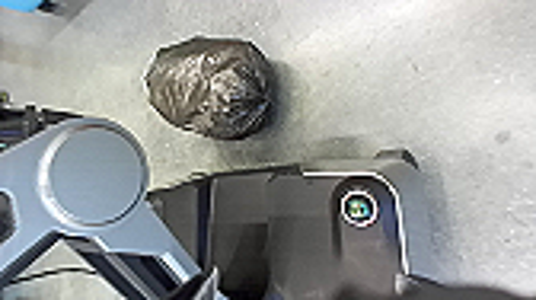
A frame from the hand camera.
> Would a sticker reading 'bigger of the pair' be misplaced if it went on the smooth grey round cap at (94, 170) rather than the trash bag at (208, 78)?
yes
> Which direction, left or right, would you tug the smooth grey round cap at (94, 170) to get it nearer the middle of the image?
right
